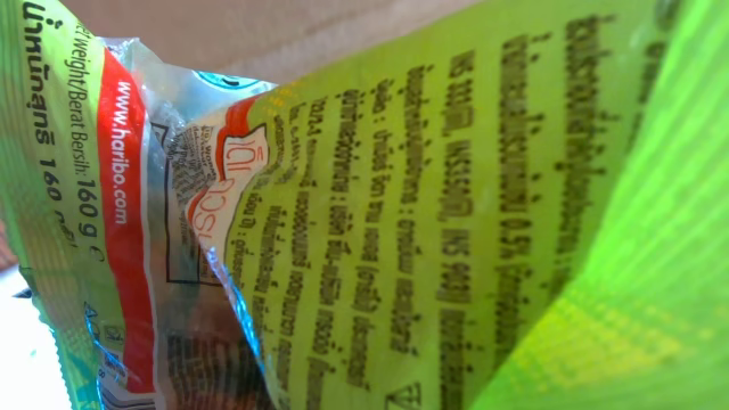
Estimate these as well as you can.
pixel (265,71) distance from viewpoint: 9.2 inches
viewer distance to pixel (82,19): 8.8 inches
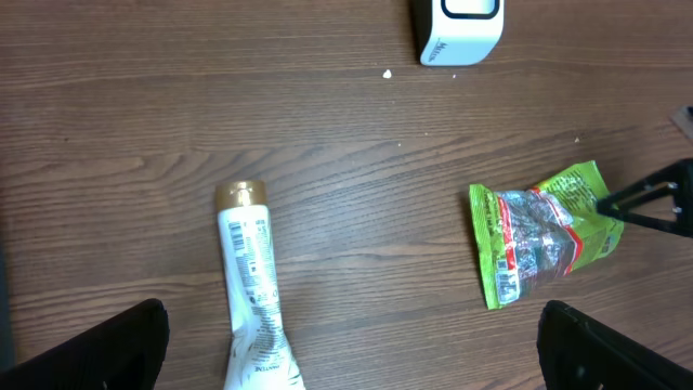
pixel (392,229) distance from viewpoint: 15.6 inches
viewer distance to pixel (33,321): 12.4 inches
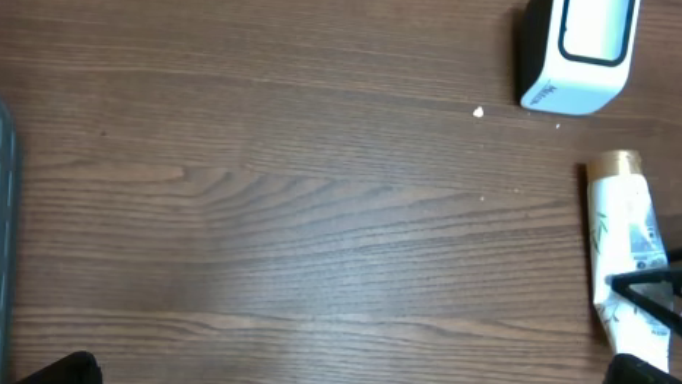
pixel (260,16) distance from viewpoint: 18.2 inches
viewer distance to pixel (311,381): 15.2 inches
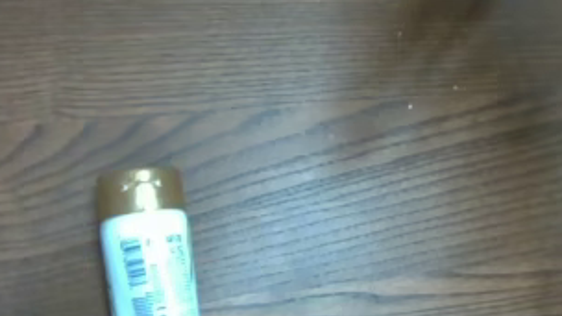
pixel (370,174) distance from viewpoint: 15.7 inches
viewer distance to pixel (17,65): 15.2 inches
